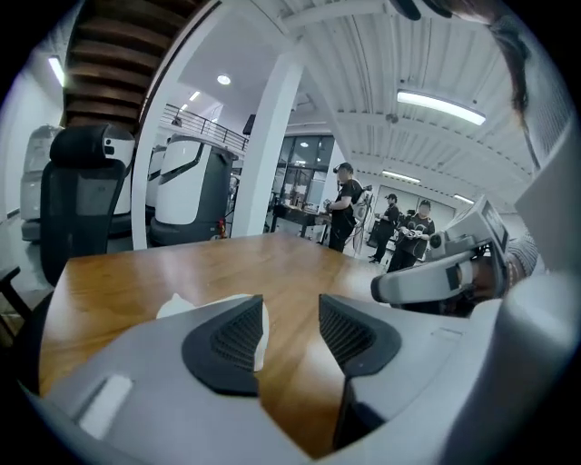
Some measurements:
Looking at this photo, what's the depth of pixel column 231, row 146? It's about 5.955 meters away.
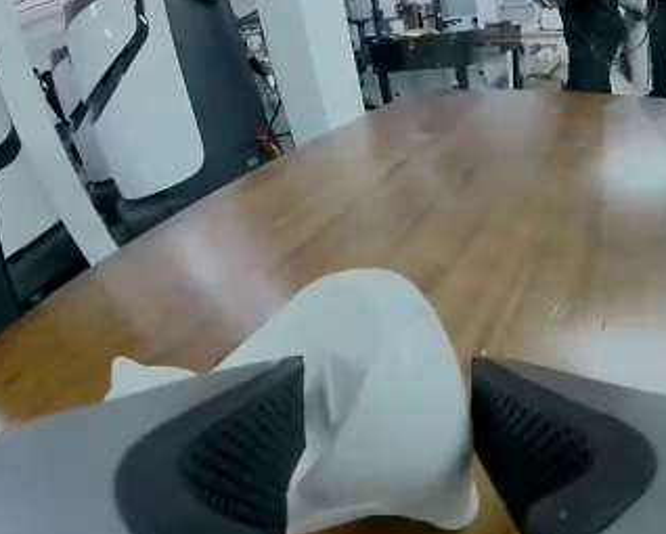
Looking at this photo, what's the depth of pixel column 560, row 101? It's about 0.437 meters away.
